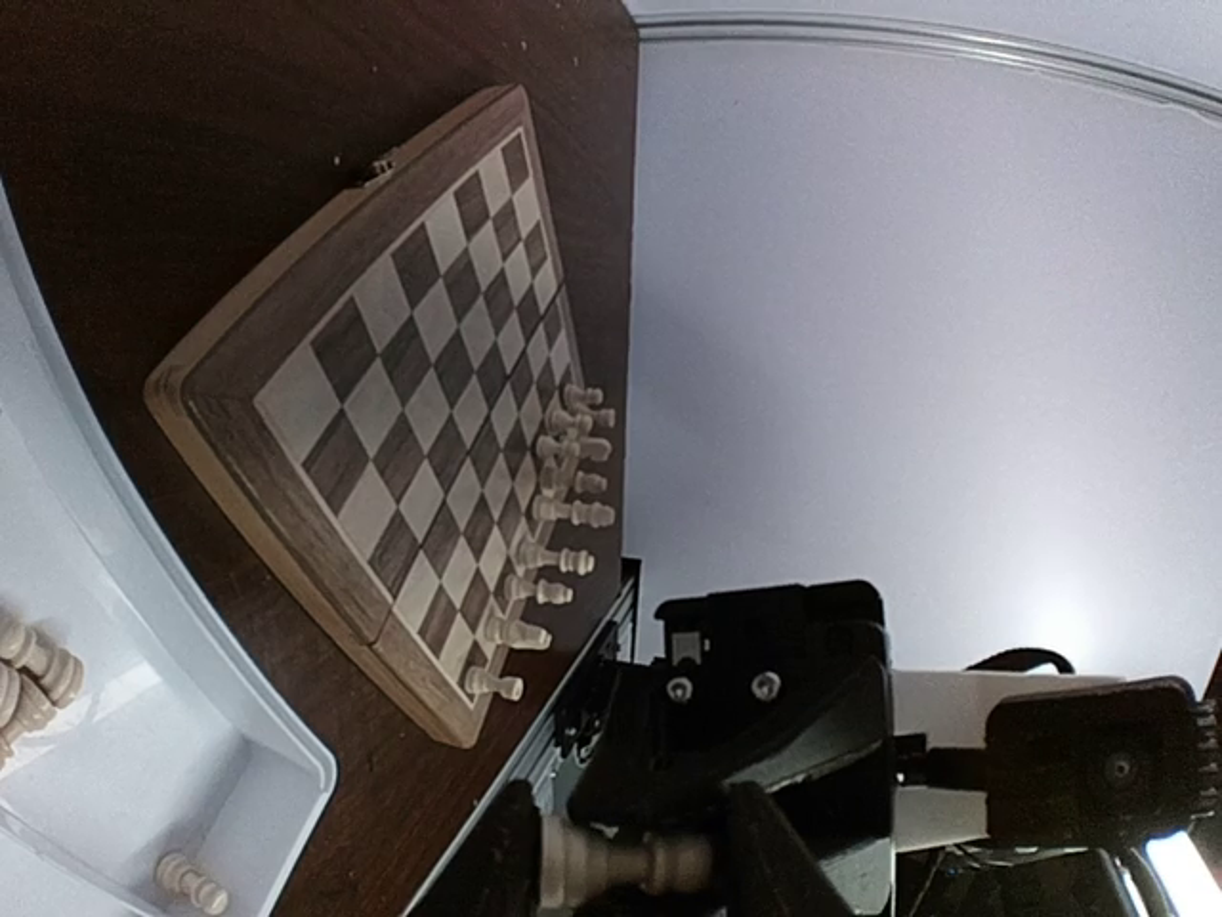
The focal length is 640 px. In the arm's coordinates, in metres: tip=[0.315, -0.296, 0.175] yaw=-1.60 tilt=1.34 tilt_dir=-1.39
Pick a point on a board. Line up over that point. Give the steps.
Board: pixel (358, 402)
Going straight down, the gripper lands at: (636, 811)
Offset right in the picture ~ 0.128 m (measured parallel to the ground, though from here the point appears left of the landing spot)
Offset up in the picture ~ 0.049 m
Picture right, in the arm's axes = (cos(yaw), sin(yaw)) = (cos(-1.60), sin(-1.60)) = (-0.029, -1.000)
Picture up, in the arm's axes = (-sin(yaw), cos(yaw)) = (1.000, -0.029)
Move = offset right * picture right + offset up * picture up = 0.128 * (-0.029, -1.000) + 0.049 * (1.000, -0.029) = (0.045, -0.129) m
Target = tip + move = (0.315, -0.296) + (0.045, -0.129) = (0.360, -0.425) m
Length of the move = sqrt(0.045**2 + (-0.129)**2) = 0.137 m
Lined up already (within 0.02 m)? 0.137 >= 0.02, so no
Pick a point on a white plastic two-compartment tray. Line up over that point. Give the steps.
White plastic two-compartment tray: pixel (180, 753)
Going straight down, the gripper lands at: (636, 811)
Offset right in the picture ~ 0.028 m (measured parallel to the ground, though from here the point appears left of the landing spot)
Offset up in the picture ~ -0.058 m (measured parallel to the ground, though from here the point appears above the landing spot)
Picture right, in the arm's axes = (cos(yaw), sin(yaw)) = (cos(-1.60), sin(-1.60)) = (-0.029, -1.000)
Picture up, in the arm's axes = (-sin(yaw), cos(yaw)) = (1.000, -0.029)
Move = offset right * picture right + offset up * picture up = 0.028 * (-0.029, -1.000) + (-0.058) * (1.000, -0.029) = (-0.059, -0.026) m
Target = tip + move = (0.315, -0.296) + (-0.059, -0.026) = (0.256, -0.322) m
Length of the move = sqrt((-0.059)**2 + (-0.026)**2) = 0.064 m
Lined up already (within 0.02 m)? 0.064 >= 0.02, so no
